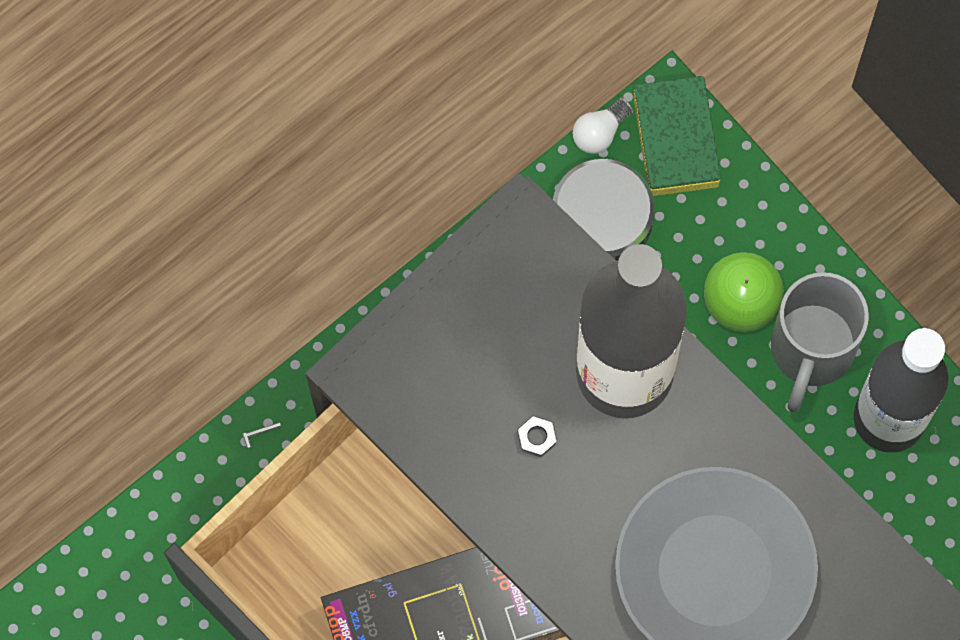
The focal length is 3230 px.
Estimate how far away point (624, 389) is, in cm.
240.4
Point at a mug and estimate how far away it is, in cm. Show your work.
Pixel: (818, 331)
Opposite edges: (791, 393), (840, 276)
Apparent size = √((840 - 791)² + (393 - 276)²) = 127 px
Actual size ≈ 10.3 cm
Distance from the camera = focal length × actual size / apparent size = 3230 × 10.3 / 127 = 262.0 cm
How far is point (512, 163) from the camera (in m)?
3.449
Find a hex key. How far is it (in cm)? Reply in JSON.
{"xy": [257, 432], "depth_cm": 265.7}
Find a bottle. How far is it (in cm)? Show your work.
Pixel: (630, 334)
Opposite edges: (579, 326), (682, 335)
Apparent size = √((682 - 579)² + (335 - 326)²) = 103 px
Actual size ≈ 7.5 cm
Distance from the camera = focal length × actual size / apparent size = 3230 × 7.5 / 103 = 235.2 cm
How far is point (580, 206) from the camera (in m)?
2.671
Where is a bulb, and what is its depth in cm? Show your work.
Pixel: (600, 127)
Opposite edges: (579, 147), (625, 100)
Apparent size = √((625 - 579)² + (147 - 100)²) = 66 px
Actual size ≈ 5.7 cm
Distance from the camera = focal length × actual size / apparent size = 3230 × 5.7 / 66 = 279.0 cm
